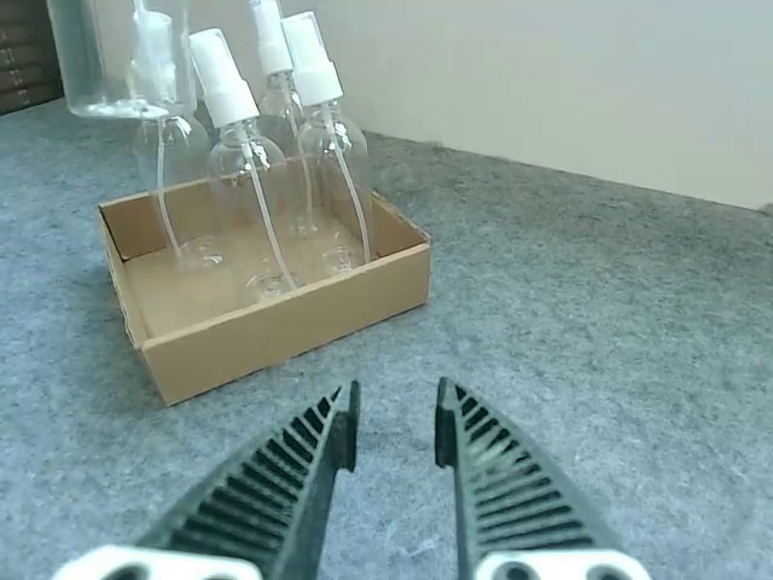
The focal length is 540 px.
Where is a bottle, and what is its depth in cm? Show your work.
Location: (331, 144)
Edge pixels: (299, 146), (364, 138)
Size in the image = √((364 − 299)² + (146 − 138)²) = 65 px
True size ≈ 3.5 cm
Depth = focal length × true size ÷ size in the image = 540 × 3.5 ÷ 65 = 29.1 cm
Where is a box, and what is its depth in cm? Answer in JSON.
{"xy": [191, 357], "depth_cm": 25.3}
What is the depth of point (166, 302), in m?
0.32
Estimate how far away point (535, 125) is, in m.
0.44
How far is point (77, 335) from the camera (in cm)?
30.4
